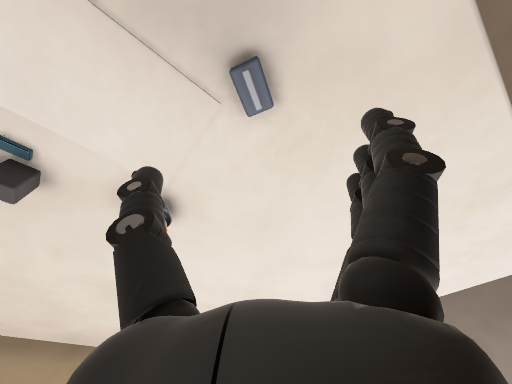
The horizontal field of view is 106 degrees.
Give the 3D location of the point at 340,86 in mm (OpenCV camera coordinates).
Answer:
(131, -163, 300)

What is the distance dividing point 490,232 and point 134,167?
0.939 m

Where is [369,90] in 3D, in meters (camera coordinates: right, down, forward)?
(0.179, -0.160, 0.305)

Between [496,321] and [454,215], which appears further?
[496,321]

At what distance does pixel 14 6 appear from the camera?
0.766ft

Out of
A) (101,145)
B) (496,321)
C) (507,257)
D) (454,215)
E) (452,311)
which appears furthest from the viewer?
(452,311)

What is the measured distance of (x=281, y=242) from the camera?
0.562m

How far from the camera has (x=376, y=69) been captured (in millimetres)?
286

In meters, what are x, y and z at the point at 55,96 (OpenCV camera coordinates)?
(-0.308, -0.147, 0.298)

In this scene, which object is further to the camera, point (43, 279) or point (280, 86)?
point (43, 279)

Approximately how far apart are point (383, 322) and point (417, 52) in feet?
1.270

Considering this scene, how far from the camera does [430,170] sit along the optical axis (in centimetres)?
6.2

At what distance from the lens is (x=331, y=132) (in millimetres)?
348

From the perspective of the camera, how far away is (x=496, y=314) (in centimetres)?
162.0

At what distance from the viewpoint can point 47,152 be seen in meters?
0.362

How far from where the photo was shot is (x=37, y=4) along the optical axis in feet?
0.763

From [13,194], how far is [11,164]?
6.0cm

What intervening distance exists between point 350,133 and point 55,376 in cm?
205.7

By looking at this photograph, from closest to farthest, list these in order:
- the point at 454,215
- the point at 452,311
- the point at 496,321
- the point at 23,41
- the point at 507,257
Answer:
the point at 23,41, the point at 454,215, the point at 507,257, the point at 496,321, the point at 452,311

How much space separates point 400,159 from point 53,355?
2068 millimetres

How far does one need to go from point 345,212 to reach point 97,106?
542mm

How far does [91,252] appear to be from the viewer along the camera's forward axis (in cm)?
57.4

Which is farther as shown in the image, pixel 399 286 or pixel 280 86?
pixel 280 86
